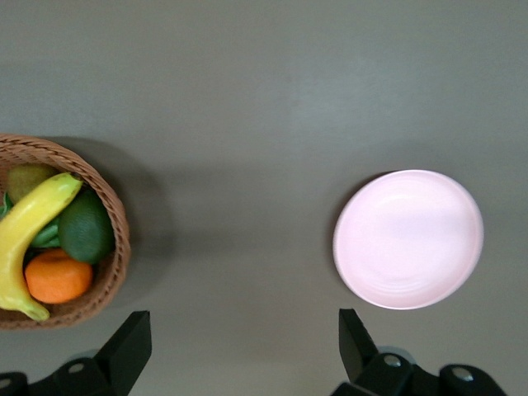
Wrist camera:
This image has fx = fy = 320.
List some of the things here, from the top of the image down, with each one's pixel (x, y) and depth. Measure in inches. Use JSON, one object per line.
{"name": "brown wicker basket", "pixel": [15, 149], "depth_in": 14.5}
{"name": "yellow banana", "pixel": [44, 202], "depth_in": 13.9}
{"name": "green vegetable", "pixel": [47, 237], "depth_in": 15.4}
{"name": "pink plate", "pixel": [407, 239], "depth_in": 17.5}
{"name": "orange fruit", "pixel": [52, 276], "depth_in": 15.0}

